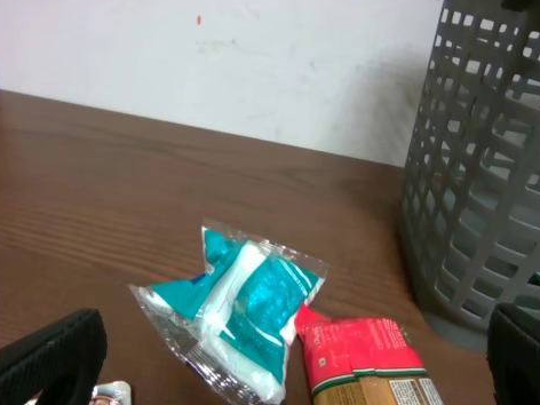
<question>The dark grey lattice basket located at x=523, y=204 within 10 inches of the fingers' ends? Answer in JSON.</question>
<answer>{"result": true}</answer>
<question>how far do the fingers have to go forward to get to the blue-and-white pack located at x=221, y=314
In inches, please. Answer in JSON.</question>
<answer>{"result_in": 4.0}</answer>
<question>Determine whether the blue-and-white pack located at x=221, y=314 is positioned to the right of the gripper in the frame. Answer in JSON.</question>
<answer>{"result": false}</answer>
